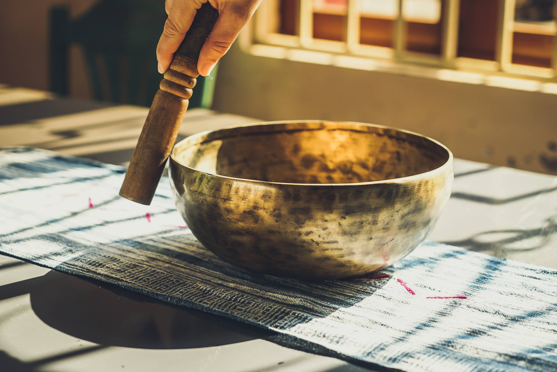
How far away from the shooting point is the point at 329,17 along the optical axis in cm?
254

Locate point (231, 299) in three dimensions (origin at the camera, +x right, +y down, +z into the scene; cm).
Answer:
(-4, 10, 54)

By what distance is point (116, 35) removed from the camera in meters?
2.41

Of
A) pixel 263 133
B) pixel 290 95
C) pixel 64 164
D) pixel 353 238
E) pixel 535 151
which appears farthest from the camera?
pixel 290 95

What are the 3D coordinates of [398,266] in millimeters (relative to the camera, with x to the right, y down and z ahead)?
(123, 83, 618)

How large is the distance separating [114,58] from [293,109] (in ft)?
2.71

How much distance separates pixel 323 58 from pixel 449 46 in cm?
52

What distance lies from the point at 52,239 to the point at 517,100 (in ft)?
5.52

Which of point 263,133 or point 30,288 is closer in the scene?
point 30,288

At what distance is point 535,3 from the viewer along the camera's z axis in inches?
80.3

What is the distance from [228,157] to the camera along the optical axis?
0.73 m

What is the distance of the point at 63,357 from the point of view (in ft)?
1.50

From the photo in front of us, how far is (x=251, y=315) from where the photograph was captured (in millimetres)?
509

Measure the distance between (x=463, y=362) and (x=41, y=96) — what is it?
1.39m

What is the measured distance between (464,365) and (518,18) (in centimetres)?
192

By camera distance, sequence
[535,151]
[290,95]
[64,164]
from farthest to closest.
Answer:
[290,95] > [535,151] > [64,164]

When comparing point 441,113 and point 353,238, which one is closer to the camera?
point 353,238

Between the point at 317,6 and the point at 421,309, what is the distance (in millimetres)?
2214

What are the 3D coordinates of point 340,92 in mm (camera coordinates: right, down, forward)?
(245, -373, 2395)

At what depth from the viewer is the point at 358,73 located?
91.4 inches

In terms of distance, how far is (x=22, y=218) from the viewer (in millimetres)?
740

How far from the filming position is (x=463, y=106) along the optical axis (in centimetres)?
209

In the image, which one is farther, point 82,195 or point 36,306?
point 82,195
